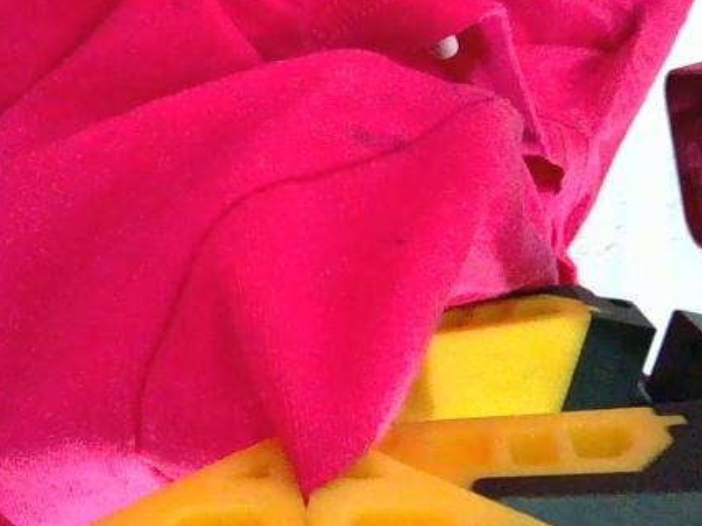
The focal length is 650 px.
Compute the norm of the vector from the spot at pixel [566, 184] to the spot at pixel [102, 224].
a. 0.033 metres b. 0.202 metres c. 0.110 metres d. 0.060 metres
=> b
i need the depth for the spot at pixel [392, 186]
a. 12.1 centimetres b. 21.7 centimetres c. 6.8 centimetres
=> a
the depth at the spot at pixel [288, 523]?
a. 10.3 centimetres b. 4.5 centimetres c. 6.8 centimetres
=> c
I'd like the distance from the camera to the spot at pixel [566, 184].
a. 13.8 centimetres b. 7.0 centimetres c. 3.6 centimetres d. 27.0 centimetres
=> d
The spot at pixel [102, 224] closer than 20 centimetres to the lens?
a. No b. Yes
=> b
